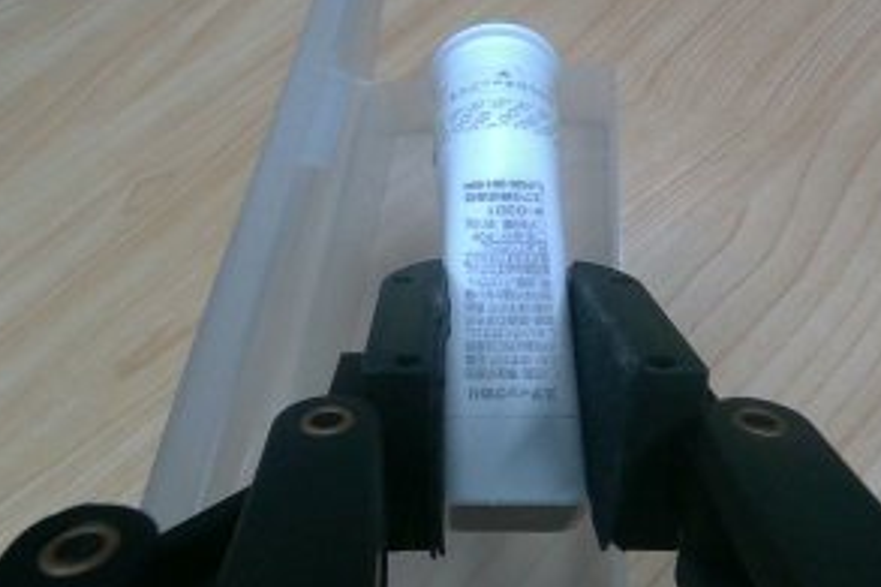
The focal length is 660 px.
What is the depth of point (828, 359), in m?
0.147
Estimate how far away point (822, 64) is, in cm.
19.2
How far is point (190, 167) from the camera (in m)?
0.223
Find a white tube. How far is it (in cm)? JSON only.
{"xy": [500, 224], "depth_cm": 10.4}
